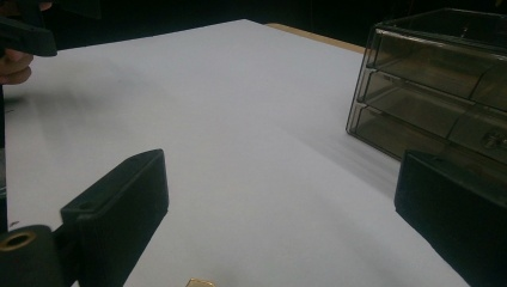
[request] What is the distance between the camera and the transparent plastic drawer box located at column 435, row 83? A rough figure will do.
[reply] 0.18 m.
